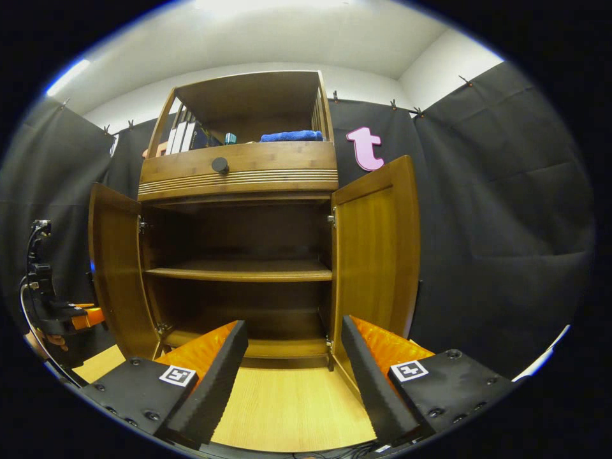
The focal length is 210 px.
Given 200 centimeters, is the spot at (423,336) nearer the camera than that?
Yes

Range to the spot at (436,155), in cm?
92.3 centimeters

How far off is the spot at (323,343) from whoever took this picture, in cm?
54.5 centimeters

what depth is the spot at (405,142) at
Report lengths in cm.
100.3 centimeters

Depth to the spot at (239,129), please. Report lengths in cm.
85.9 centimeters

The spot at (240,125) or the spot at (225,185): which one is nearer the camera?
The spot at (225,185)

Estimate, in the real 3D scene, the distance from the spot at (405,142) to the spot at (436,155). Report lengths in cm.
20.6 centimeters

